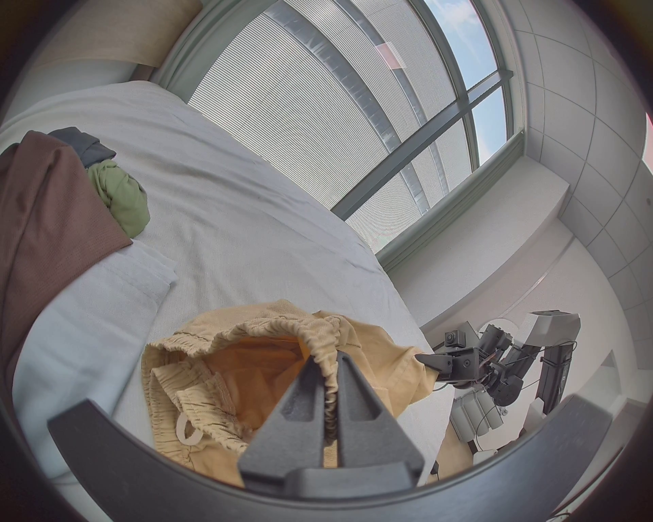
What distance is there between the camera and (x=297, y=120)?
917 mm

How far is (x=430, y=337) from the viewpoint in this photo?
2.093 metres

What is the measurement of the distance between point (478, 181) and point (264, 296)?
2.370m

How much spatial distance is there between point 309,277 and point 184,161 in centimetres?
42.2

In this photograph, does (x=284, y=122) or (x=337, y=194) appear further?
(x=337, y=194)

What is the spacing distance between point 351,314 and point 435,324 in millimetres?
2143

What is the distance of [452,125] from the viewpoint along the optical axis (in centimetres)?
113.1

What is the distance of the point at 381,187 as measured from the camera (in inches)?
54.28

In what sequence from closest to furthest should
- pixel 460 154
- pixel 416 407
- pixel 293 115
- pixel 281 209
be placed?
pixel 416 407, pixel 281 209, pixel 293 115, pixel 460 154

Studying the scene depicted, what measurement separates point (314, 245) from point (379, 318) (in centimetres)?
34.8

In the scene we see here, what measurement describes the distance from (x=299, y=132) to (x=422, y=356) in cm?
127.1

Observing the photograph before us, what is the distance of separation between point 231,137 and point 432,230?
2033 mm

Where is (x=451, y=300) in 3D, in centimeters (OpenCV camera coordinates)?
(137.4, 43.6, 166.8)

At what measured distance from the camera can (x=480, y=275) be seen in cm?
154.8

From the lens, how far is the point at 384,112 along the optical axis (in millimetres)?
1025

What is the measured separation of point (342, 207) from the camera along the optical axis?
58.11 inches

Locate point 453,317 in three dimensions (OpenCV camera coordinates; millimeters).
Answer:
(1705, 763, 2000)

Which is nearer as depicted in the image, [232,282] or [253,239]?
[232,282]

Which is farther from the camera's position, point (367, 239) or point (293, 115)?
point (367, 239)

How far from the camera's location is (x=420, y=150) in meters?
1.198

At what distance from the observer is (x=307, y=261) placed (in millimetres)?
484

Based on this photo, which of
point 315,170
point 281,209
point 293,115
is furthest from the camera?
point 315,170

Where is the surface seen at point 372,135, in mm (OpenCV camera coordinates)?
(351, -948, 1143)
